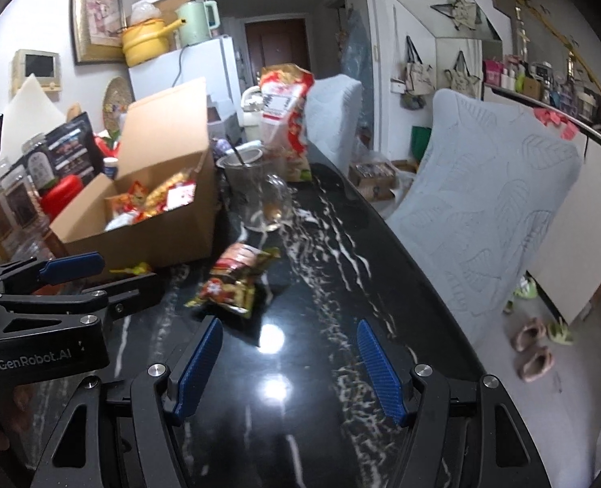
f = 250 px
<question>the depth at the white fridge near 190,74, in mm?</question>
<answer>859</answer>
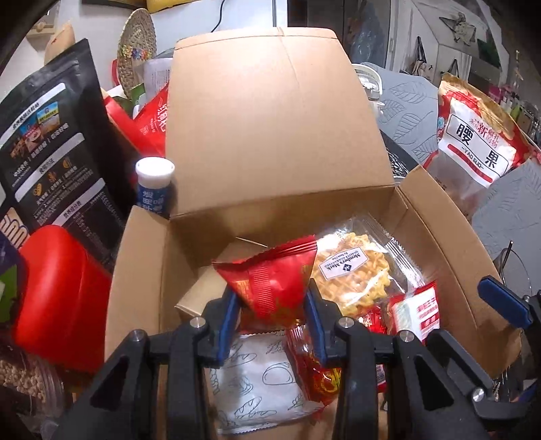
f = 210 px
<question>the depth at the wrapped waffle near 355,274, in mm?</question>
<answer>156</answer>
